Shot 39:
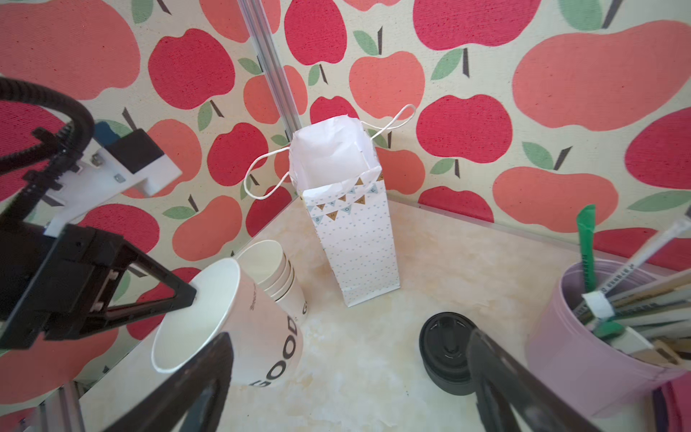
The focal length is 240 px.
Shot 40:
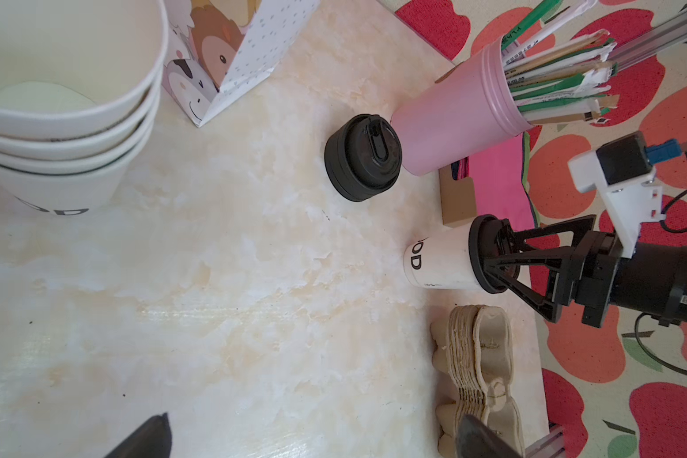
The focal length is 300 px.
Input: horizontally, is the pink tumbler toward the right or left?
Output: right
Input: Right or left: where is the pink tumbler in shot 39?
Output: right
